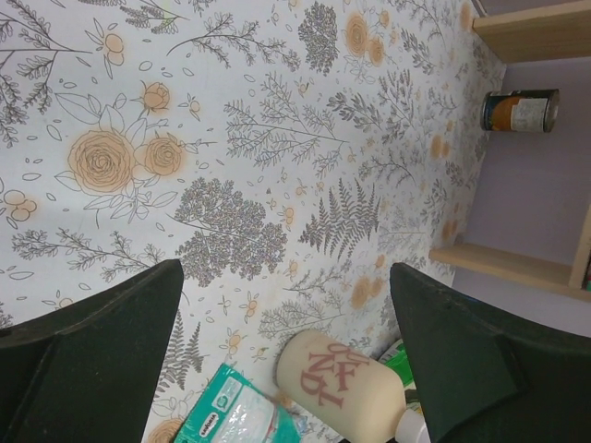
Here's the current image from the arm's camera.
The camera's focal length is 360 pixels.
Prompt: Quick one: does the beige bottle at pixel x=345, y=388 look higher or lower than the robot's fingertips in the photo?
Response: lower

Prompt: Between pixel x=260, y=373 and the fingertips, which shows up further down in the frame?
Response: pixel x=260, y=373

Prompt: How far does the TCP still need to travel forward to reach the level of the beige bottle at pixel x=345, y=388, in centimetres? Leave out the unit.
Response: 1.6

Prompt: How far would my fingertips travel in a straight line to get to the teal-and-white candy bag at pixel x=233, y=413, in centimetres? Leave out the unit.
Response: 24.8

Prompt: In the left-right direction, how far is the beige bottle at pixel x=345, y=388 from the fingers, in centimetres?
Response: right: 5.5

